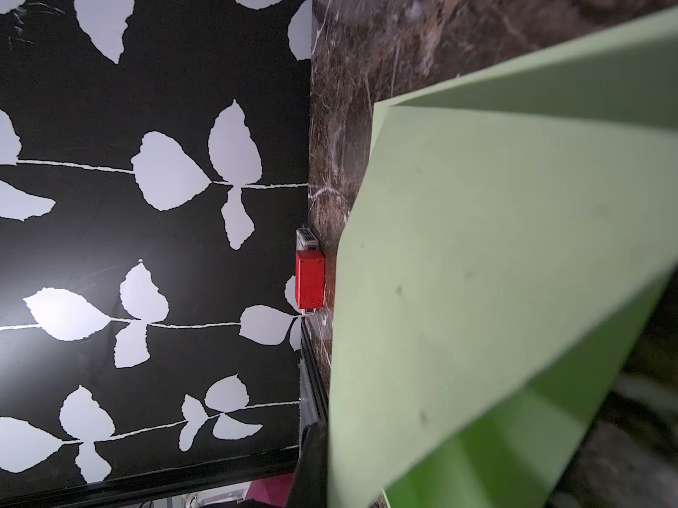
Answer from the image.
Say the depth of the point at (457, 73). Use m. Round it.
0.10 m
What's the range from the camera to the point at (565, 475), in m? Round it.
0.07 m
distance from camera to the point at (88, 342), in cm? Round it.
42 cm
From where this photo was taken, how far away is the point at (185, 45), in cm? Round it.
36 cm
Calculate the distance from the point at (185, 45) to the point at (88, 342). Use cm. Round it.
43 cm
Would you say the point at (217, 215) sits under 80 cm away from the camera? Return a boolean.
True
